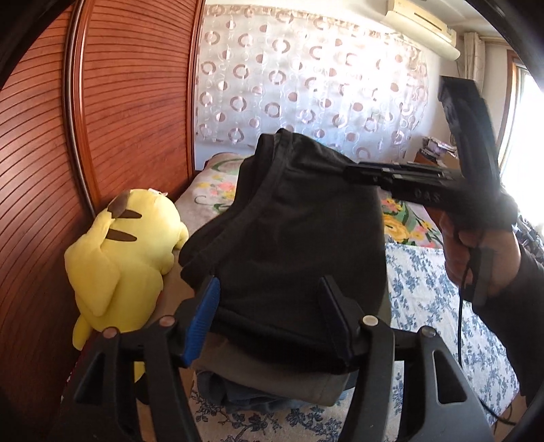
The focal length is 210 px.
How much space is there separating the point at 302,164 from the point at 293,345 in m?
0.163

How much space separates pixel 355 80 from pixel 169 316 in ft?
6.875

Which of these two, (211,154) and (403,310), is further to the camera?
(211,154)

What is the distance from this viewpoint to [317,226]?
0.157m

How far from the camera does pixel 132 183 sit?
0.586 metres

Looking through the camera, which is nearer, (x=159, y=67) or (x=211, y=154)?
(x=159, y=67)

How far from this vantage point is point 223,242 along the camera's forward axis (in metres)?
0.139

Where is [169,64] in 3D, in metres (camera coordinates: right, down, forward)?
(-0.405, -0.648, 0.572)

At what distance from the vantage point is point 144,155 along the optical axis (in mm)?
625

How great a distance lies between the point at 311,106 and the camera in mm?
1659

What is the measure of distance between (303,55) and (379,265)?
195.5 cm

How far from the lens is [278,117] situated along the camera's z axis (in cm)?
173.7

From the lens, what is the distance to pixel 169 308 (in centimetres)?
43.0

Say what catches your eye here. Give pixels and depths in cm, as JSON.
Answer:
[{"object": "yellow plush toy", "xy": [126, 252], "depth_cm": 37.5}, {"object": "brown slatted wardrobe", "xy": [129, 102], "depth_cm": 45.2}, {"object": "patterned curtain", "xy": [306, 75], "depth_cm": 147.3}, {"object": "folded black pants", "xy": [292, 238], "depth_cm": 14.7}]

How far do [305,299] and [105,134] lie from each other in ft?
2.038

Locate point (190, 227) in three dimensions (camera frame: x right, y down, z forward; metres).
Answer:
(-0.279, 0.006, 0.696)

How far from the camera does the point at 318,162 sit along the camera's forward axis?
7.98 inches
